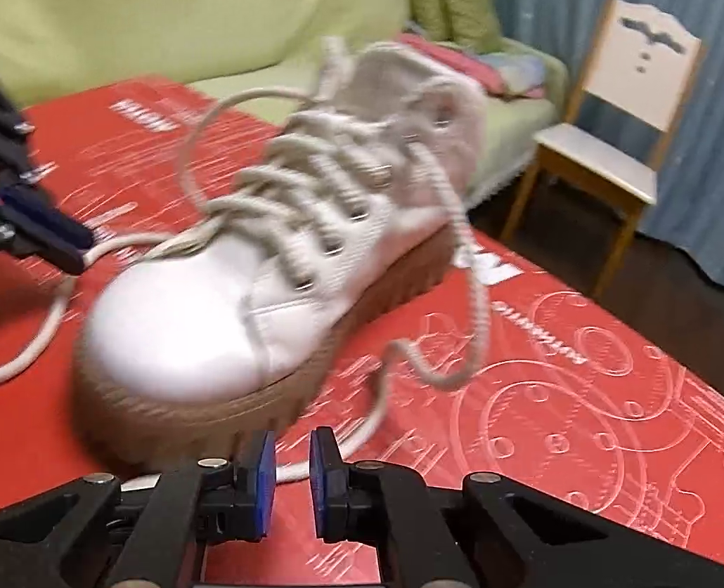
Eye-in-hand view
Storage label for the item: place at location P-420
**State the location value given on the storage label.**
The location on the label is P-420.

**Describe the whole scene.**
A white lace-up shoe with a thick brown sole sits on a red surface printed with white line drawings, its long laces trailing loosely. Dark gripper jaws reach in from the bottom edge, and another dark mechanical part shows at the left. Behind are a light green sofa, a wooden chair with a pale seat and back, and a blue curtain.

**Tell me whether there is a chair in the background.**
Yes, there is a chair.

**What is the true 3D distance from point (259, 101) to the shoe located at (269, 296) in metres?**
My estimate is 1.141 m.

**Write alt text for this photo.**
A white shoe with loose laces on a red printed surface, seen from above a dark gripper.

